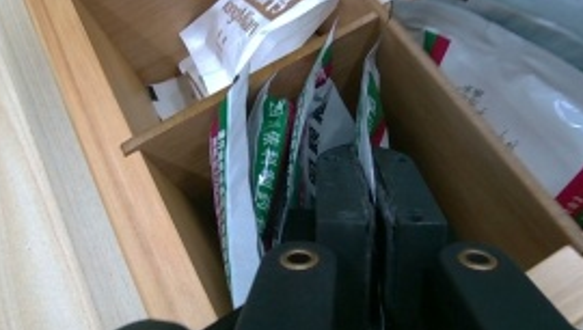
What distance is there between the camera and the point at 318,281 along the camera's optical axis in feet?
0.21

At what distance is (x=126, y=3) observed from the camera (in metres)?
0.16

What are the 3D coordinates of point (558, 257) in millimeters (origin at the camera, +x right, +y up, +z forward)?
(51, -18, 87)

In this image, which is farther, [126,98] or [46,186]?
[46,186]

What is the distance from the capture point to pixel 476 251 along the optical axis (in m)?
0.07

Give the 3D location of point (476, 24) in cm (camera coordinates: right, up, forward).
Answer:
(4.4, 3.4, 10.9)

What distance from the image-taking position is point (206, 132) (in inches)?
4.64

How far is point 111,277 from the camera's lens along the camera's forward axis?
17.6 centimetres

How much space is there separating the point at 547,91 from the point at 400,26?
0.04 meters

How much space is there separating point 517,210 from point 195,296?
0.230 ft

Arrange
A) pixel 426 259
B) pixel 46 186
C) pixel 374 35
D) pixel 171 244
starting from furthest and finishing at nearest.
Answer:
pixel 46 186, pixel 374 35, pixel 171 244, pixel 426 259

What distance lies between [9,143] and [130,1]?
0.304 ft

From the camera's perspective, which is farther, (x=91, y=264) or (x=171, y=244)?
(x=91, y=264)

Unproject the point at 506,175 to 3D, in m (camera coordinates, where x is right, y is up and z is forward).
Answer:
(0.046, -0.002, 0.098)

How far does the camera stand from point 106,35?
0.540 ft

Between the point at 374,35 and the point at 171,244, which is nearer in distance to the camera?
the point at 171,244

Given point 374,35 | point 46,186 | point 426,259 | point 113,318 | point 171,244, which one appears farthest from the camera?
point 46,186

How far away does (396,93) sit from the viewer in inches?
4.89

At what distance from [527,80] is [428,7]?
30mm

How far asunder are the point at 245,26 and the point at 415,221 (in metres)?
0.09

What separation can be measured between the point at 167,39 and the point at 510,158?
5.30 inches

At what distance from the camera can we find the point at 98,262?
0.18m

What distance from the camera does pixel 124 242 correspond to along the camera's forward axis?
10.1cm
